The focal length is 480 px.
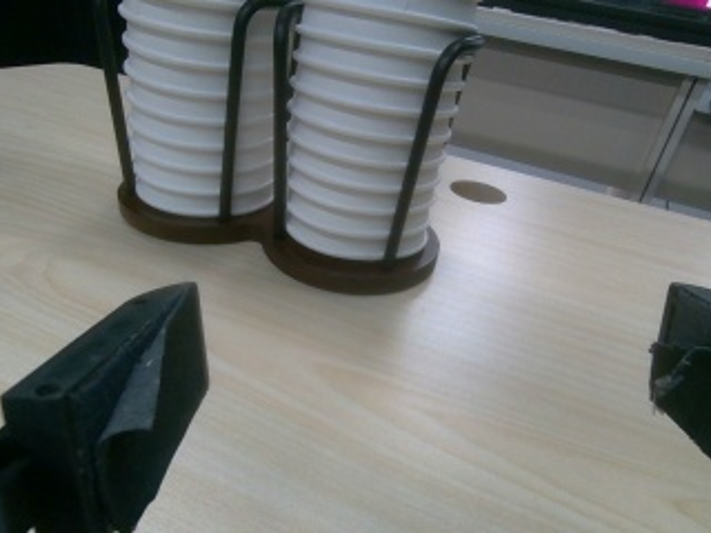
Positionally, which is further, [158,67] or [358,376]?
[158,67]

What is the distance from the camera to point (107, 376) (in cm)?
6.5

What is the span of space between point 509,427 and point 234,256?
0.565 feet

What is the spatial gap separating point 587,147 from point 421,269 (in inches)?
57.04

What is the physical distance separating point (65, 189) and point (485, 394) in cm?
29.3

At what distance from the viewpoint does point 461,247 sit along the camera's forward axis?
1.050 ft

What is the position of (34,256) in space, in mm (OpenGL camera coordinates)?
(-166, 5, -259)

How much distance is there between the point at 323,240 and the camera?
256mm

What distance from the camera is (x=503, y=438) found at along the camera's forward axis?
186 millimetres

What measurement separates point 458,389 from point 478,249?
135mm

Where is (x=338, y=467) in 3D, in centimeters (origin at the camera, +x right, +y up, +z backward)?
(-0.6, -7.0, -16.8)

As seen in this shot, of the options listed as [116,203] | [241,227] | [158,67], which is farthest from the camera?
[116,203]

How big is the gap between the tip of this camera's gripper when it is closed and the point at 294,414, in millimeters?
98

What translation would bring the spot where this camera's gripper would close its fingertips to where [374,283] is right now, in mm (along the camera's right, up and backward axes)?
(-5, -2, -144)

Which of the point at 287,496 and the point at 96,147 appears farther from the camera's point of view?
the point at 96,147

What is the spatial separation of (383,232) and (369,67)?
8.0 cm

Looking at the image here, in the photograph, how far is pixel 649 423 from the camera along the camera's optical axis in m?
0.20

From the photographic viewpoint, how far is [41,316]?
0.22 meters

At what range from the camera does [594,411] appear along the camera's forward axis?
203mm

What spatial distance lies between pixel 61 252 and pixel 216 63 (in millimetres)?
130

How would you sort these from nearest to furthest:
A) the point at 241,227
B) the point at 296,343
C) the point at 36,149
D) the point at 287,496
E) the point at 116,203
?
the point at 287,496, the point at 296,343, the point at 241,227, the point at 116,203, the point at 36,149

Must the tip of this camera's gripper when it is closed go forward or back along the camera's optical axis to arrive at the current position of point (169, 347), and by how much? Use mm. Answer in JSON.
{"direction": "back", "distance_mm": 33}

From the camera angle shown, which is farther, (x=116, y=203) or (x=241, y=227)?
(x=116, y=203)

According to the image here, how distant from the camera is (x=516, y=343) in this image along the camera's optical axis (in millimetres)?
238

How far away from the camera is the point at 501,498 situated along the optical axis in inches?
6.46

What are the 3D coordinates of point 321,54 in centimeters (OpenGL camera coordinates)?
(-1.5, 9.5, -21.7)

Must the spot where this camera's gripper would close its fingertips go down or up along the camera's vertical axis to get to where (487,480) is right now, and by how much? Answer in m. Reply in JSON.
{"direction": "down", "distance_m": 0.070}
